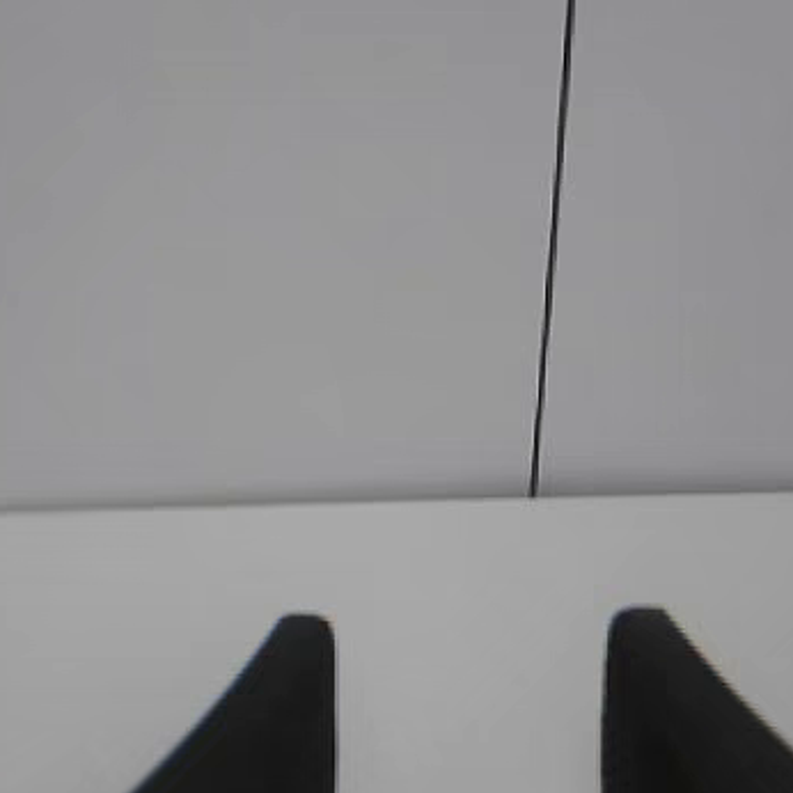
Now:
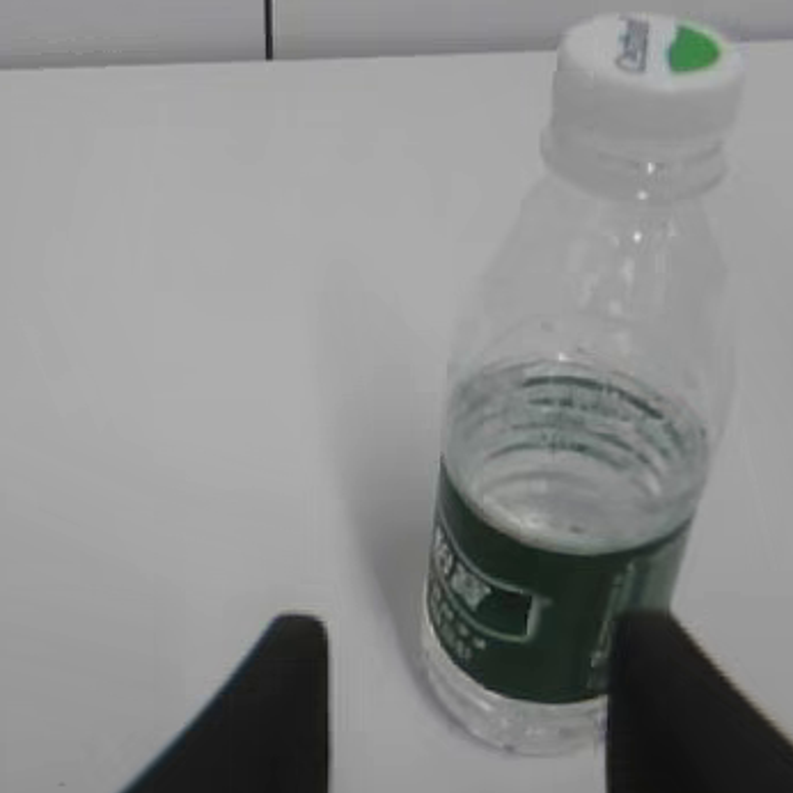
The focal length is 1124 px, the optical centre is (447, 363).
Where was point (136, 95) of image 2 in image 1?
[424, 539]
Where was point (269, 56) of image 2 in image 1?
[531, 493]
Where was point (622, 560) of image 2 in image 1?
out of view
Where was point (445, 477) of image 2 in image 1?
out of view
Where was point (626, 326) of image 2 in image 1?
out of view
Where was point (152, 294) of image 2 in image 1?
[439, 775]
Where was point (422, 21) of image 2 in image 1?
[671, 469]
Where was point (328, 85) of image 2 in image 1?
[587, 533]
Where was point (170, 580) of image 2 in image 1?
out of view
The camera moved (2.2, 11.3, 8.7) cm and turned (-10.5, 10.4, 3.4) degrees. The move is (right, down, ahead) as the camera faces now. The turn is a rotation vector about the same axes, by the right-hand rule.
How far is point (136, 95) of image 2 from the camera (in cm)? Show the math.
Match in image 1: (424, 539)
Lens distortion: small
Without the rotation = (424, 539) rotated by (10.5, -10.4, -3.4) degrees = (222, 340)
Disparity in y = 340 - 95 = 245 px
Pixels from centre = 340 - 363 = -23 px
Depth = (focal length * move down - pixels from centre * move ahead) / disparity = (1124 * 11.3 - (-23) * 8.7) / 245 = (12701.2 - (-200.1)) / 245 = 12901.3 / 245 = 52.7 cm
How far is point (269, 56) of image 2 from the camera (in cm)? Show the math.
Match in image 1: (531, 493)
Lens distortion: small
Without the rotation = (531, 493) rotated by (10.5, -10.4, -3.4) degrees = (327, 287)
Disparity in y = 287 - 56 = 231 px
Pixels from centre = 287 - 363 = -76 px
Depth = (focal length * move down - pixels from centre * move ahead) / disparity = (1124 * 11.3 - (-76) * 8.7) / 231 = (12701.2 - (-661.2)) / 231 = 13362.4 / 231 = 57.8 cm
